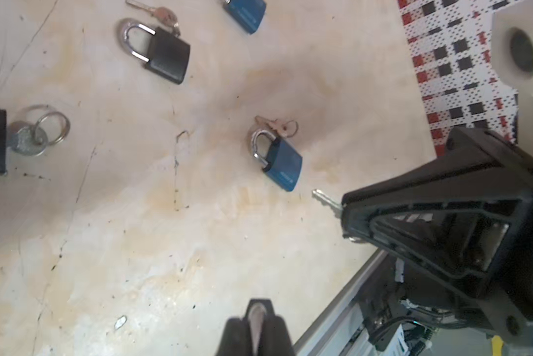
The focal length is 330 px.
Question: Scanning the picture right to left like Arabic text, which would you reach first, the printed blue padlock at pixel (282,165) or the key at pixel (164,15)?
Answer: the printed blue padlock

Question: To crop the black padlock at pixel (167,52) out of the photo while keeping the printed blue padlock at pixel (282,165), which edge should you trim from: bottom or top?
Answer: top

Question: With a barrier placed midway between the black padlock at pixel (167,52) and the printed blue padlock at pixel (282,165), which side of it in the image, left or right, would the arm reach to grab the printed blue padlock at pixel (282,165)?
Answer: right

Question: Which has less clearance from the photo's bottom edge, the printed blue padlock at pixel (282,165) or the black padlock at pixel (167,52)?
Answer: the printed blue padlock

